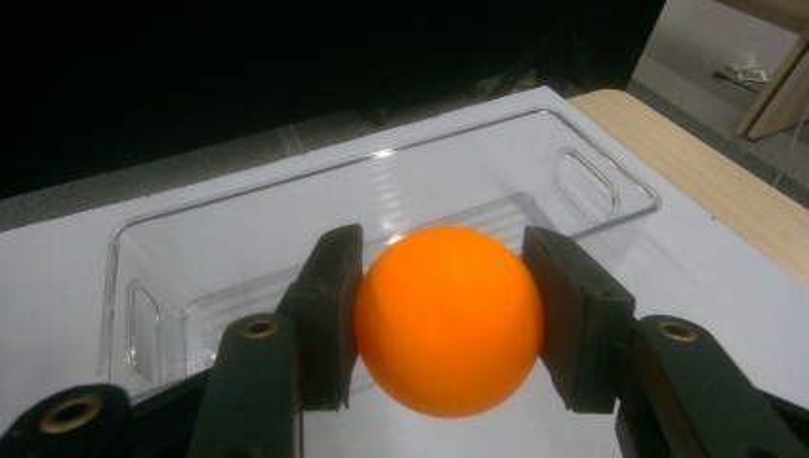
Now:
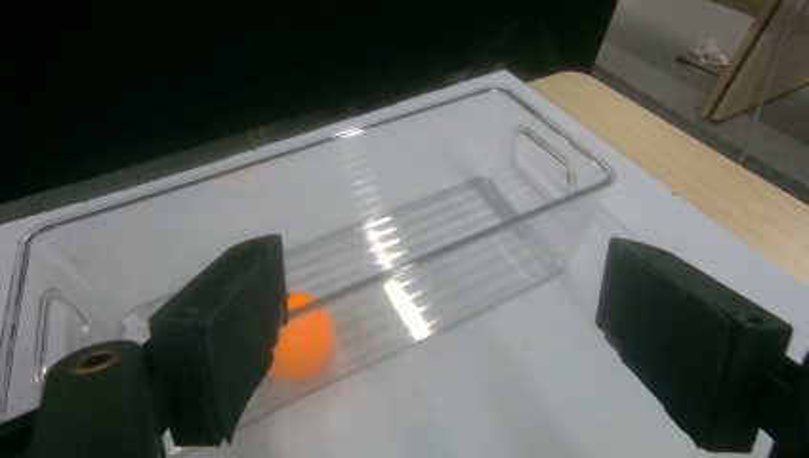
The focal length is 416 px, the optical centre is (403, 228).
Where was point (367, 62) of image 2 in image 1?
[399, 65]
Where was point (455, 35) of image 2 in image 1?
[488, 42]
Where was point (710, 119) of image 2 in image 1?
[746, 136]
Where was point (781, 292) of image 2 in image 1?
out of view
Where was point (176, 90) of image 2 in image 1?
[215, 86]
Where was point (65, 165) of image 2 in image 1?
[107, 153]
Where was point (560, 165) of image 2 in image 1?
[604, 187]
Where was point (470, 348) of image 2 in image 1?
hidden
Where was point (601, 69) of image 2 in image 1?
[635, 82]
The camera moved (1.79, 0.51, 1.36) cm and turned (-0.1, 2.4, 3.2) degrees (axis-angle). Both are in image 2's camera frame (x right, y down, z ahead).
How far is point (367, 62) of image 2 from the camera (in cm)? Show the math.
Match in image 1: (399, 65)
Lens distortion: small
Without the rotation = (399, 65) rotated by (0.1, -2.4, -3.2) degrees = (372, 65)
Disparity in x = 372 - 367 = 5 px, too small to triangulate
Depth ~ 122.1 cm
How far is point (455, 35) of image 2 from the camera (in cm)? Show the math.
Match in image 1: (488, 42)
Lens distortion: small
Without the rotation = (488, 42) rotated by (0.1, -2.4, -3.2) degrees = (460, 39)
Disparity in x = 460 - 455 = 5 px, too small to triangulate
Depth ~ 127.4 cm
